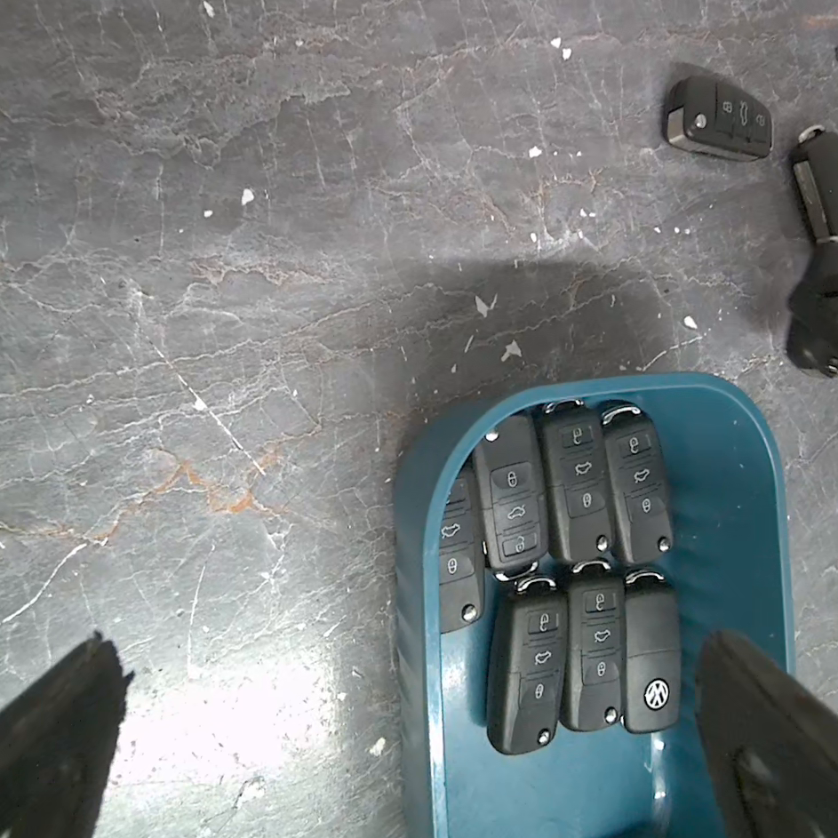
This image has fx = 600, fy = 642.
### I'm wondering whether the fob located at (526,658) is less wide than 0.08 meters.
yes

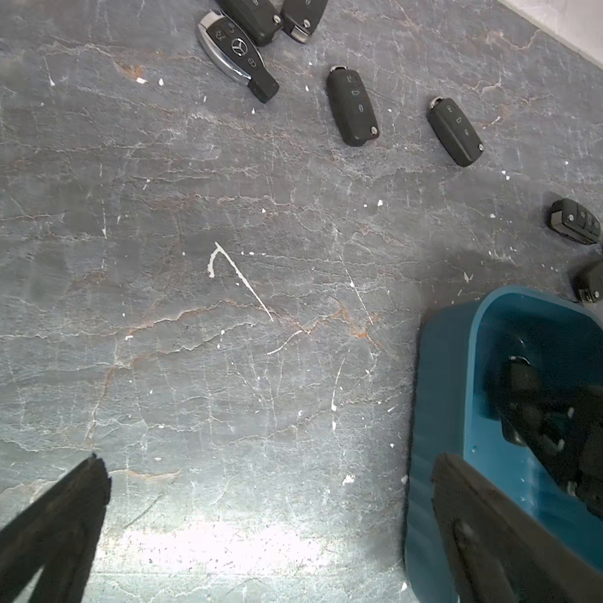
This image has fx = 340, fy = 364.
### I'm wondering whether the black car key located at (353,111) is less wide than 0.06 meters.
yes

